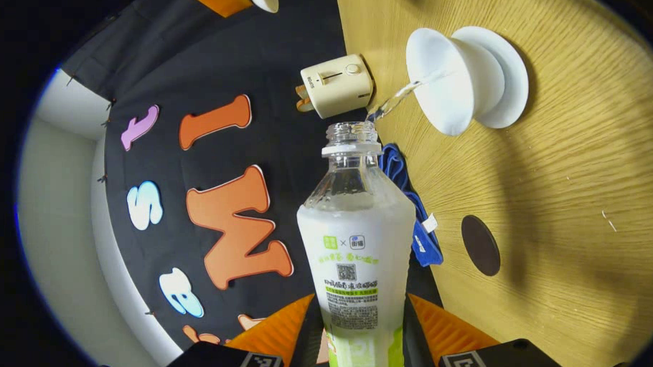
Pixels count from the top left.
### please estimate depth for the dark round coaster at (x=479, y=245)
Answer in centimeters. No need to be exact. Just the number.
25

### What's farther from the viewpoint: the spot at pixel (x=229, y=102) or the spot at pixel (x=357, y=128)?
spot at pixel (x=229, y=102)

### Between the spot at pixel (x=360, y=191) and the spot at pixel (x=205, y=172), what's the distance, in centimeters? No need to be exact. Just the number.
75

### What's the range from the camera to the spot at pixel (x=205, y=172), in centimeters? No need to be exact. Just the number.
71

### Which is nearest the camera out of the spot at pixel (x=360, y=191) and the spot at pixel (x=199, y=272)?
spot at pixel (x=360, y=191)

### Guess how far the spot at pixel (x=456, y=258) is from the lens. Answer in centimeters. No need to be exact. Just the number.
37

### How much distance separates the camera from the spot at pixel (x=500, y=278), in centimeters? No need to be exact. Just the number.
20

